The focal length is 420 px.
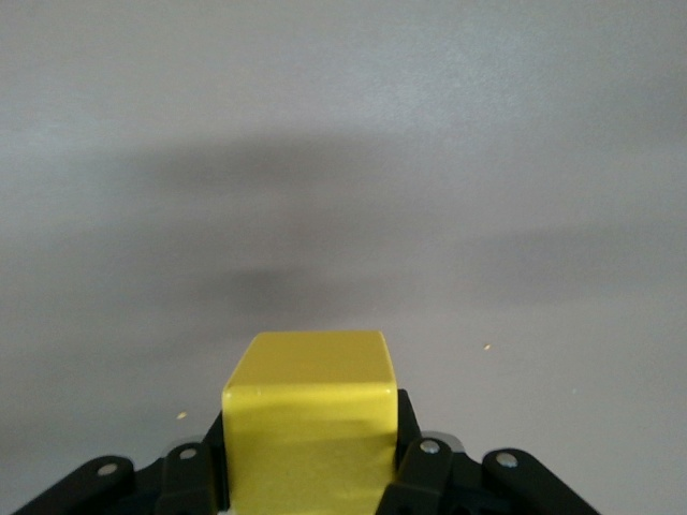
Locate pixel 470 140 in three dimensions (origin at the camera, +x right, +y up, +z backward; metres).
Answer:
(0.080, 0.076, -0.265)

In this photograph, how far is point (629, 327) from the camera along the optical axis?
0.992 ft

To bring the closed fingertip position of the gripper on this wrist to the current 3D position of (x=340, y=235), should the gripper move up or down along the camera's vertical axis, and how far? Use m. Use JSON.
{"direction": "up", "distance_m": 0.076}

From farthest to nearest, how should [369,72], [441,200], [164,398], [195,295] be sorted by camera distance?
[164,398] → [195,295] → [441,200] → [369,72]

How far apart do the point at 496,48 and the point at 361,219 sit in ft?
0.436

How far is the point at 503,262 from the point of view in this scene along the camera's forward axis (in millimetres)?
289

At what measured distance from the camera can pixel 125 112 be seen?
26.3 centimetres

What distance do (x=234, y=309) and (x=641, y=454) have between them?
346mm

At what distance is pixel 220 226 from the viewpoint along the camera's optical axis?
0.285m

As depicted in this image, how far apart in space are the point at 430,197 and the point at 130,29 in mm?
213

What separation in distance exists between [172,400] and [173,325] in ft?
0.217

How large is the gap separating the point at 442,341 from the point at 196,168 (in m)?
0.211

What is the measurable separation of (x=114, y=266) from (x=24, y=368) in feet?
0.392

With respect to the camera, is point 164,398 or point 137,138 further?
point 164,398

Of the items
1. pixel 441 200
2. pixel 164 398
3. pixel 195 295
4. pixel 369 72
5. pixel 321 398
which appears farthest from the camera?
pixel 164 398

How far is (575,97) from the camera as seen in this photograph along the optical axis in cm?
25.7

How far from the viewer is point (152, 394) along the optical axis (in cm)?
32.5

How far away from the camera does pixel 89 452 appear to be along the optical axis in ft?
1.124

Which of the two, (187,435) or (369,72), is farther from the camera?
(187,435)

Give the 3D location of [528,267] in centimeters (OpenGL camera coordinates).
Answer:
(12.8, -0.6, -29.0)

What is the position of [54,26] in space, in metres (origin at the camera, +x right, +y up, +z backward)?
(-0.176, 0.141, -0.249)

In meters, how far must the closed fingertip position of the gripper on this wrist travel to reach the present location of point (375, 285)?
0.142

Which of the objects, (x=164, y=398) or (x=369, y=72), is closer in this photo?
(x=369, y=72)

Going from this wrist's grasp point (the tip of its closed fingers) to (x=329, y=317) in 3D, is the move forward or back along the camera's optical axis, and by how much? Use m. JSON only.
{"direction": "forward", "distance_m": 0.140}

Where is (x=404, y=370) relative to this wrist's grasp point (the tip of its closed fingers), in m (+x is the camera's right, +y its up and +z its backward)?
(0.055, -0.025, -0.152)

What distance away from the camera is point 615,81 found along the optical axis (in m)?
0.254

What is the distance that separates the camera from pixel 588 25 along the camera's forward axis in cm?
24.5
